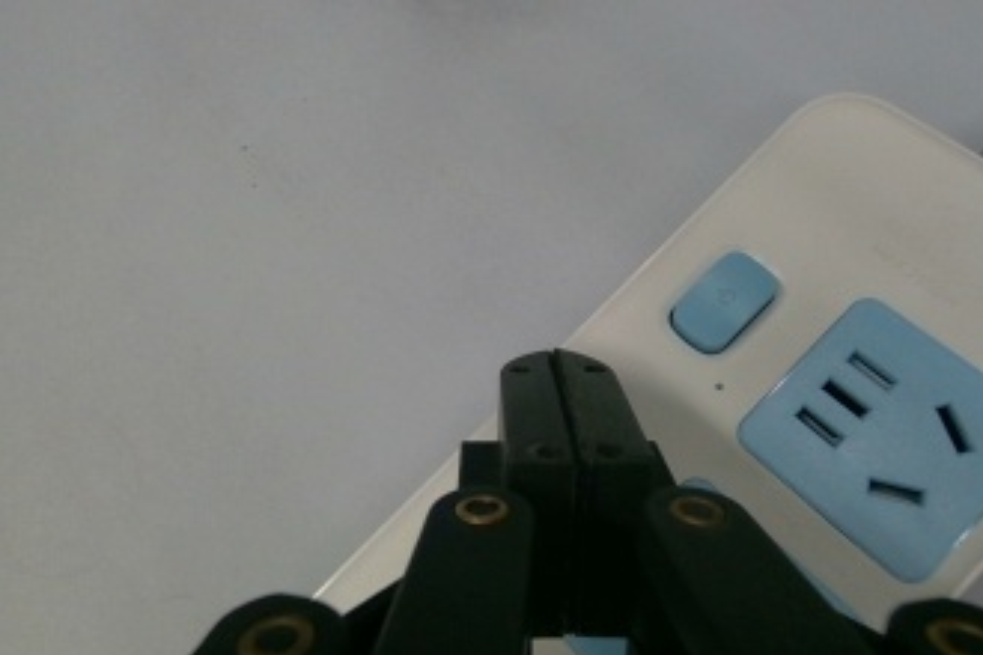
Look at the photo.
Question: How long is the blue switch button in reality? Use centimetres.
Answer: 1.8 centimetres

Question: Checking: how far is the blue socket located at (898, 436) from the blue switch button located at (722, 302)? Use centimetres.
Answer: 3.4 centimetres

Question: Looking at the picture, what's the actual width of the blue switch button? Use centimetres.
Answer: 1.2 centimetres

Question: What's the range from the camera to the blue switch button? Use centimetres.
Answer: 11.1 centimetres

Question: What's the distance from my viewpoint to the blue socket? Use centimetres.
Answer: 10.0 centimetres

